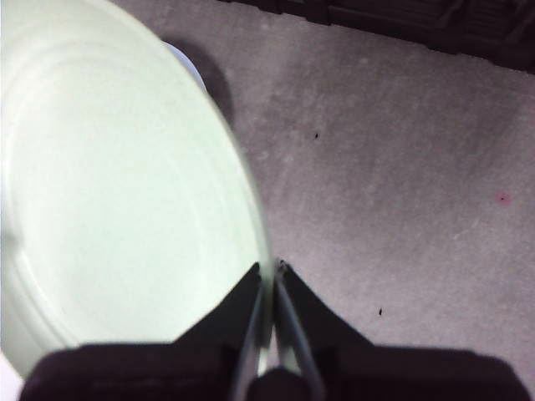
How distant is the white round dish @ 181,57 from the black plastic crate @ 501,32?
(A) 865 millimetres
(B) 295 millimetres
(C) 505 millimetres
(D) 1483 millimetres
B

